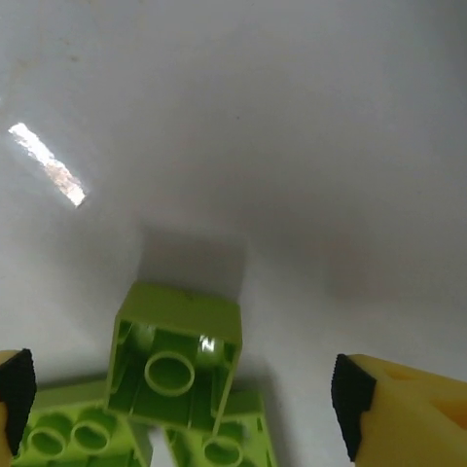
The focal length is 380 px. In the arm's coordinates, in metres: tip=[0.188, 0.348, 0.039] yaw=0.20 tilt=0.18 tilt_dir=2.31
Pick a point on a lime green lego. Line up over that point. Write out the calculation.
Lime green lego: at (176, 338)
Spot straight below the gripper: (185, 356)
Gap right in the image ≈ -0.003 m
Gap up in the image ≈ 0.003 m
Image right, in the arm's axes = (cos(yaw), sin(yaw)) = (cos(0.20), sin(0.20)) = (0.980, 0.199)
Image up, in the arm's axes = (-sin(yaw), cos(yaw)) = (-0.199, 0.980)
Move = gap right × image right + gap up × image up = -0.003 × (0.980, 0.199) + 0.003 × (-0.199, 0.980) = (-0.004, 0.002) m
Goal = tip + move = (0.188, 0.348) + (-0.004, 0.002) = (0.184, 0.350) m
Length of the move = √((-0.004)² + 0.002²) = 0.004 m
Lined up before moving (within 0.02 m)? 0.004 < 0.02, so yes
